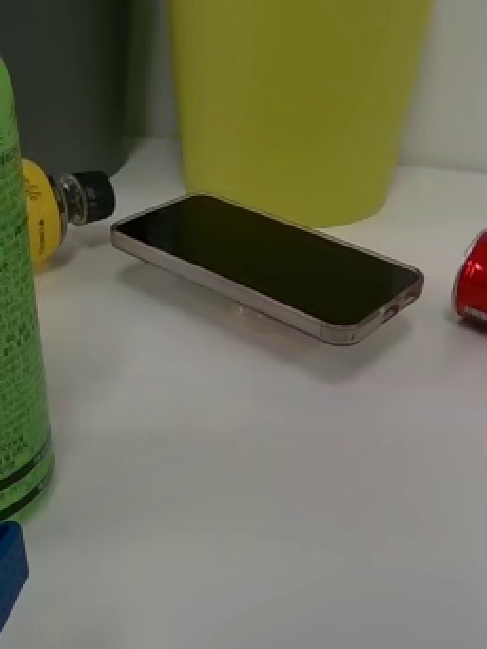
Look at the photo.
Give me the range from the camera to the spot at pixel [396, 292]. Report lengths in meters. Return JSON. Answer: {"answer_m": 0.363}
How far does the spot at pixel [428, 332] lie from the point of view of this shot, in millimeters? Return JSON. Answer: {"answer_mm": 408}
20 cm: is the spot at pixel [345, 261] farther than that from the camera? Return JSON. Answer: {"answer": true}
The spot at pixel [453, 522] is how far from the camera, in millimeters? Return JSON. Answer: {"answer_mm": 283}
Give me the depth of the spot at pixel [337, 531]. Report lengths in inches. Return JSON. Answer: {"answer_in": 11.0}
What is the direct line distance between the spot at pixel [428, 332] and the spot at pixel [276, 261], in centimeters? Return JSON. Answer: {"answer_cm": 9.5}
